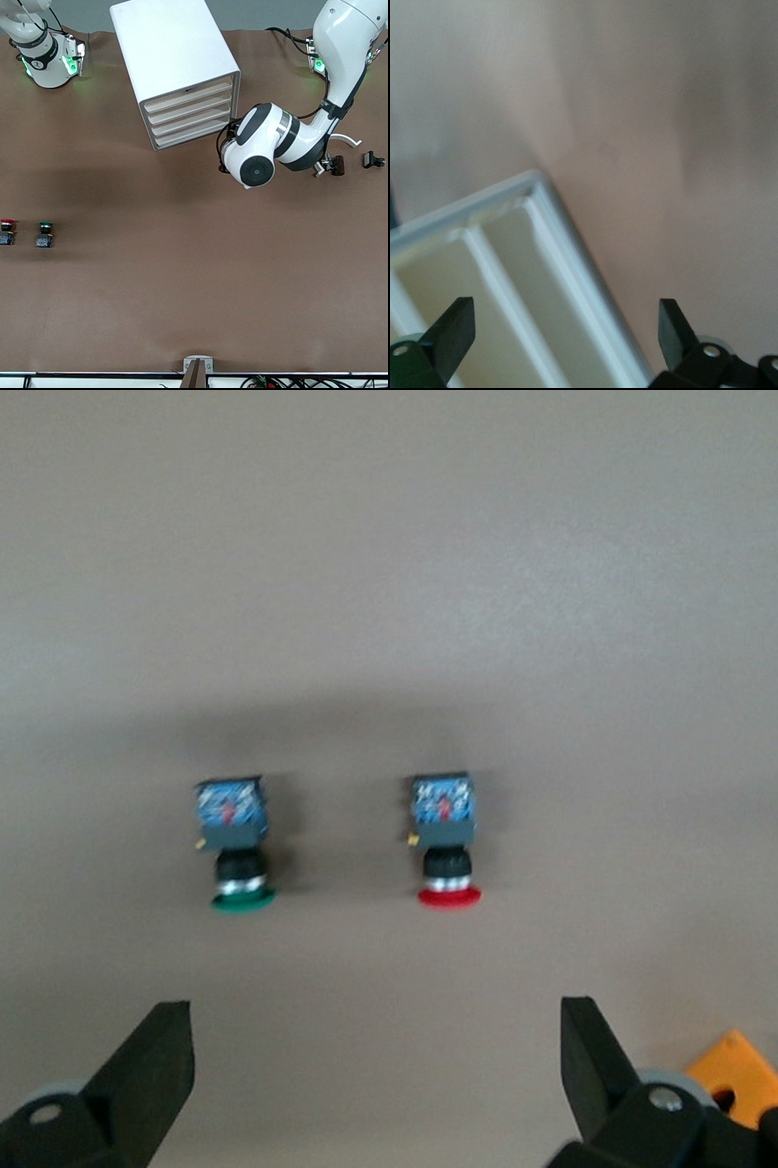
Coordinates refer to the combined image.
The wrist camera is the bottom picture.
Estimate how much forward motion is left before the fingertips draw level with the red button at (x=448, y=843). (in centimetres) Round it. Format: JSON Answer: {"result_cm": 20}
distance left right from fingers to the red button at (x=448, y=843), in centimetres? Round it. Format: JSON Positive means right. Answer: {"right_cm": 3}
